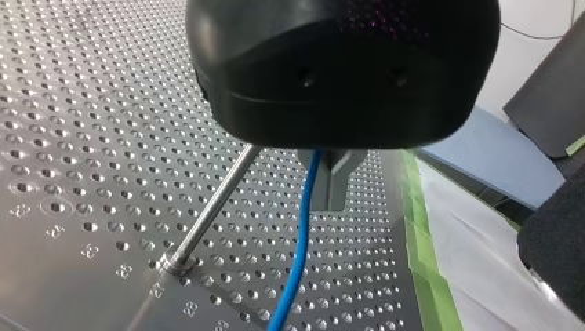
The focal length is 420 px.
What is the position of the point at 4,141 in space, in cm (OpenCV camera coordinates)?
(-17.0, -2.2, 24.4)

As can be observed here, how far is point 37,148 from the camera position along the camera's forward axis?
25.4cm

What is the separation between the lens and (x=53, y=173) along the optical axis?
24.7 centimetres

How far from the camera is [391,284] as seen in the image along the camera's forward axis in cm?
36.8

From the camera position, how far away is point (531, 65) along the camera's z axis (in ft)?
4.472

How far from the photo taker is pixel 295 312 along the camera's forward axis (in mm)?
273

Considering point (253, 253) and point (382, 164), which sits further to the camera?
point (382, 164)

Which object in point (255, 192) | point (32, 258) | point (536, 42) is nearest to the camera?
point (32, 258)

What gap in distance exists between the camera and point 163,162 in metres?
0.318

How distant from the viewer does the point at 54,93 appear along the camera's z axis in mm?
308

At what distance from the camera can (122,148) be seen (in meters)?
0.302

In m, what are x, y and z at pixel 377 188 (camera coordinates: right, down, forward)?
(0.104, 0.013, 0.542)

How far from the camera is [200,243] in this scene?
270 mm

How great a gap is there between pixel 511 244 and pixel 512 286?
0.206 metres

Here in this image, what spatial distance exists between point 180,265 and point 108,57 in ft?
0.846

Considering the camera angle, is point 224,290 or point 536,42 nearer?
point 224,290

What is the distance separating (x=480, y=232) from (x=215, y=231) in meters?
0.541

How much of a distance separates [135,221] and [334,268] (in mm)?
159

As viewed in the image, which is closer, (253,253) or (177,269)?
(177,269)

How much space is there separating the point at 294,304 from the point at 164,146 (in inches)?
6.34

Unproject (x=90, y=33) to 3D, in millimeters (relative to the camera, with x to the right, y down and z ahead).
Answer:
(-206, -145, 420)

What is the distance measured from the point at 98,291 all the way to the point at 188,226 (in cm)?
8.0

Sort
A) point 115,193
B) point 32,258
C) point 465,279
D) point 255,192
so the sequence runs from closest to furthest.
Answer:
point 32,258 < point 115,193 < point 255,192 < point 465,279
